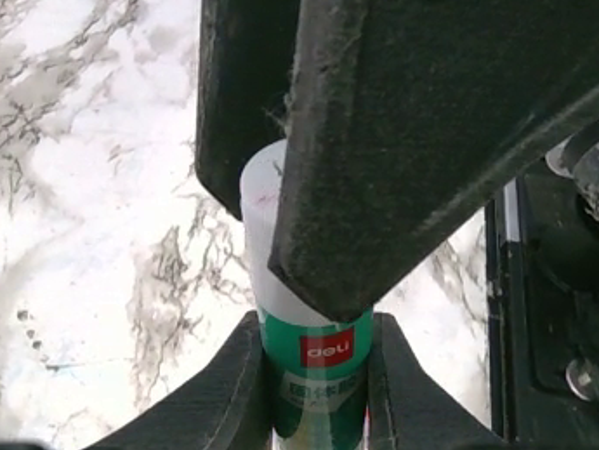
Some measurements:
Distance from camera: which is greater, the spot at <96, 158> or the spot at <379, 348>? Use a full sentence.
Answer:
In this photo, of the spot at <96, 158> and the spot at <379, 348>, the more distant one is the spot at <96, 158>.
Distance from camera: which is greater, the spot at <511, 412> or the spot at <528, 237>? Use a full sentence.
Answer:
In this photo, of the spot at <511, 412> and the spot at <528, 237>, the more distant one is the spot at <528, 237>.
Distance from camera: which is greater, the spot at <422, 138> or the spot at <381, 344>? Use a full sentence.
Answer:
In this photo, of the spot at <422, 138> and the spot at <381, 344>, the more distant one is the spot at <381, 344>.
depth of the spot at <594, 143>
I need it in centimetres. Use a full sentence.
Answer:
The camera sees the spot at <594, 143> at a depth of 37.1 centimeters.
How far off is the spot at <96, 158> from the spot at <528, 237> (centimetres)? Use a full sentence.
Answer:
From the spot at <528, 237> to the spot at <96, 158> it is 29.8 centimeters.
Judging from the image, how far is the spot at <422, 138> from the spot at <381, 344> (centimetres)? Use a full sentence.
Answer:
The Euclidean distance from the spot at <422, 138> to the spot at <381, 344> measures 5.7 centimeters.
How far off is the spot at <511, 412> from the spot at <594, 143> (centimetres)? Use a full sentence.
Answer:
The vector from the spot at <594, 143> to the spot at <511, 412> has a length of 16.8 centimeters.
